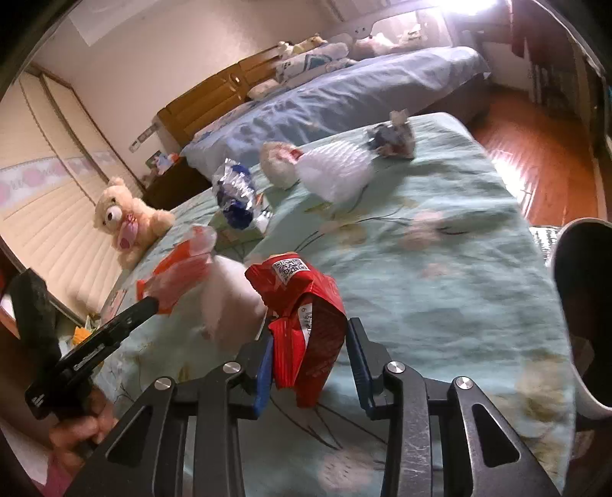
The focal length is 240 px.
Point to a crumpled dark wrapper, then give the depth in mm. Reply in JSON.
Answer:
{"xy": [391, 136], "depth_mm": 226}

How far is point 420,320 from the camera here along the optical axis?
0.126m

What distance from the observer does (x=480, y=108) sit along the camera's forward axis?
987mm

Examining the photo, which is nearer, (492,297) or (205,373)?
(492,297)

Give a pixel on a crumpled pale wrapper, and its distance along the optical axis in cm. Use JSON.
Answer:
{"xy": [277, 164], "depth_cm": 28.0}

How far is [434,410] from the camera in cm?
6.2

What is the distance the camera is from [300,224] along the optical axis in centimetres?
24.3

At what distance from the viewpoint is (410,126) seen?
0.207 m

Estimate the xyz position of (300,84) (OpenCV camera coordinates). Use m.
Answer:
(-0.077, -1.348, 1.406)

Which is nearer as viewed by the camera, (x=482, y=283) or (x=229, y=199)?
(x=482, y=283)

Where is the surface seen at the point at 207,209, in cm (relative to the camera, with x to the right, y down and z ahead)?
(-19.7, -10.2, 41.5)

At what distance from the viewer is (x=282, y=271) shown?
116mm

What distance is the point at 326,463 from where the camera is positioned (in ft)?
0.309

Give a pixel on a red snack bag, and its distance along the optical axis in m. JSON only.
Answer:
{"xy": [306, 306], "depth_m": 0.100}

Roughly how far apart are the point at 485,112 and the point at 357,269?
1833 millimetres

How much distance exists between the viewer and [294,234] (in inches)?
9.31

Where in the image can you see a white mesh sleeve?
[332, 172]

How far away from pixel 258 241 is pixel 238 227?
3.9 cm

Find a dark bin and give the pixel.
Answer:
[585,298]

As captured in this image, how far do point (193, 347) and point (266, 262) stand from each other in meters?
0.142

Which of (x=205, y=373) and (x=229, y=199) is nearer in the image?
(x=205, y=373)

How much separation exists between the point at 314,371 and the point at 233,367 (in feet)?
0.135
